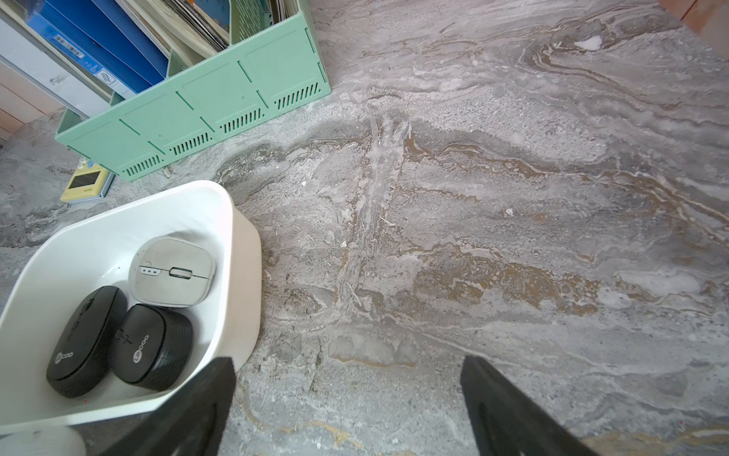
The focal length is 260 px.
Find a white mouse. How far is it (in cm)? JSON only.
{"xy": [173, 268], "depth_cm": 24.6}
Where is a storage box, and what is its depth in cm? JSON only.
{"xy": [82, 260], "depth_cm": 28.6}
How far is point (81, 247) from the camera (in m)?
0.281
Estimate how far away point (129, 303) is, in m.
0.289
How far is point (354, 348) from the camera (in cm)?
20.5
